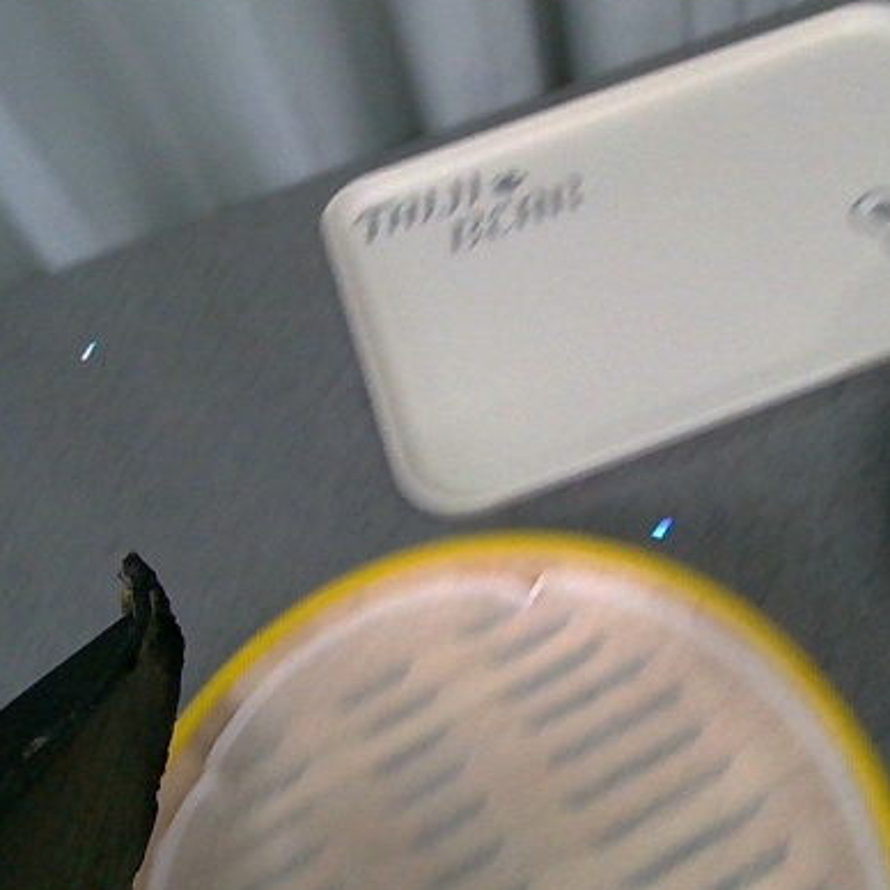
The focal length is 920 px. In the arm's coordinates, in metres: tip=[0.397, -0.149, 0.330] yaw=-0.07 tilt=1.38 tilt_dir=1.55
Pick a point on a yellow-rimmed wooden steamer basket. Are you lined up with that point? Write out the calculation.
Yellow-rimmed wooden steamer basket: at (512, 751)
Going straight down, the gripper lands: below the image
Gap right in the image ≈ -0.037 m
Gap up in the image ≈ 0.092 m
Image right, in the arm's axes = (cos(yaw), sin(yaw)) = (cos(-0.07), sin(-0.07)) = (0.998, -0.070)
Image up, in the arm's axes = (-sin(yaw), cos(yaw)) = (0.070, 0.998)
Move = gap right × image right + gap up × image up = -0.037 × (0.998, -0.070) + 0.092 × (0.070, 0.998) = (-0.030, 0.094) m
Goal = tip + move = (0.397, -0.149) + (-0.030, 0.094) = (0.367, -0.055) m
Length of the move = √((-0.030)² + 0.094²) = 0.099 m
Lined up (within 0.02 m)? 0.099 ≥ 0.02, so no
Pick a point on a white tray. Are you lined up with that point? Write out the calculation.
White tray: at (620, 269)
Going straight down, the gripper lands: below the image
Gap right in the image ≈ 0.030 m
Gap up in the image ≈ 0.362 m
Image right, in the arm's axes = (cos(yaw), sin(yaw)) = (cos(-0.07), sin(-0.07)) = (0.998, -0.070)
Image up, in the arm's axes = (-sin(yaw), cos(yaw)) = (0.070, 0.998)
Move = gap right × image right + gap up × image up = 0.030 × (0.998, -0.070) + 0.362 × (0.070, 0.998) = (0.055, 0.359) m
Goal = tip + move = (0.397, -0.149) + (0.055, 0.359) = (0.452, 0.210) m
Length of the move = √(0.055² + 0.359²) = 0.363 m
Lined up (within 0.02 m)? 0.363 ≥ 0.02, so no
